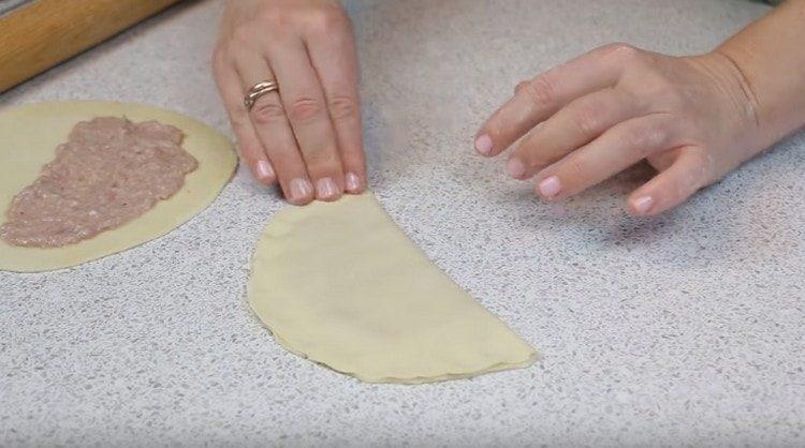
- Is it the spot at pixel x=192, y=136 or the pale yellow dough near x=370, y=300 that's closer to the camera?
[A] the pale yellow dough near x=370, y=300 [B] the spot at pixel x=192, y=136
- [A]
- Estimate, in the real 3D scene, the distance from the spot at pixel x=799, y=170 to the pale yellow dough near x=370, y=300.
[A] 27.5 centimetres [B] 8.7 centimetres [C] 15.5 centimetres
- [A]
- The spot at pixel x=307, y=298 is how far from the camera?
[A] 158.0 centimetres [B] 72.5 centimetres
- [B]
